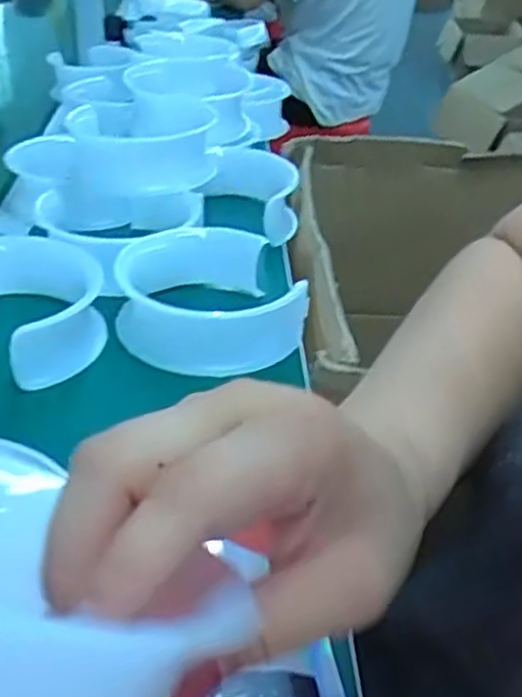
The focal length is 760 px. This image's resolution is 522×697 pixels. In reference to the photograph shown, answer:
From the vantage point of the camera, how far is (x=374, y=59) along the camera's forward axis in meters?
1.859

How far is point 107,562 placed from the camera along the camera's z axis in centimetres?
17.0

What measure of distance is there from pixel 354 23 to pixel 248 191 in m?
1.119

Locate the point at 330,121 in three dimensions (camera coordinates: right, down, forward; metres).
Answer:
(0.173, -0.566, 1.958)

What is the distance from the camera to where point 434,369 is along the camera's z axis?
1.035 feet

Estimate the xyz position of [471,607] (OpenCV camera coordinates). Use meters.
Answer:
(0.071, 0.088, 0.259)

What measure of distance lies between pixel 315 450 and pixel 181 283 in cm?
47.6

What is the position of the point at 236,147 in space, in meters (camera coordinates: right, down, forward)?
(-0.028, -0.213, 0.824)

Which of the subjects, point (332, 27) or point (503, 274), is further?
point (332, 27)

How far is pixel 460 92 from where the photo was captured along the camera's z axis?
2653 millimetres

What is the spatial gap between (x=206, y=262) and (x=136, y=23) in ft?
2.834

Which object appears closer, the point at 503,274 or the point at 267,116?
the point at 503,274

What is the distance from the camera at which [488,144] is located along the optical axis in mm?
2548

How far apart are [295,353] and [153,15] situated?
955 mm

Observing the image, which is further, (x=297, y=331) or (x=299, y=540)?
(x=297, y=331)

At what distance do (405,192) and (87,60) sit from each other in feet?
1.642

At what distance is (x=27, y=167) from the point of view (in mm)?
764

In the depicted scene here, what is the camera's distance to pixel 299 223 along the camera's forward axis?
2.530ft

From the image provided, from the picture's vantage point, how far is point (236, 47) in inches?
46.58

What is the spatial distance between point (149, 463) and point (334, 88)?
1808 millimetres

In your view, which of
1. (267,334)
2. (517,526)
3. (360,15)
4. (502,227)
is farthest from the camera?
(360,15)

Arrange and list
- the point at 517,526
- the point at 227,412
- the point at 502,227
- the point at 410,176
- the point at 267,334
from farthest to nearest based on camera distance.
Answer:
1. the point at 410,176
2. the point at 267,334
3. the point at 502,227
4. the point at 517,526
5. the point at 227,412

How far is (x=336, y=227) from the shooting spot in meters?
0.974
